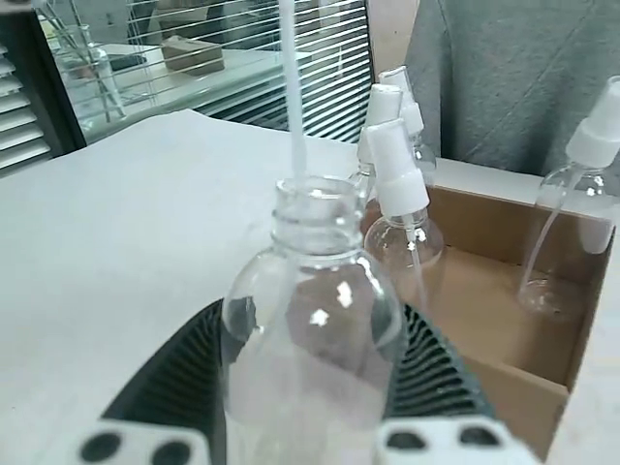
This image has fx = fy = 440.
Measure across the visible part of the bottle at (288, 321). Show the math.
Real size ~ 4.6 cm
Edges: (222, 321), (403, 321)
Size in the image = 403 - 222 = 181 px
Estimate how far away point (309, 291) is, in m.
0.10
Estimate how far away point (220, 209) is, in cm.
51.0
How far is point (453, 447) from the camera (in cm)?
7.6
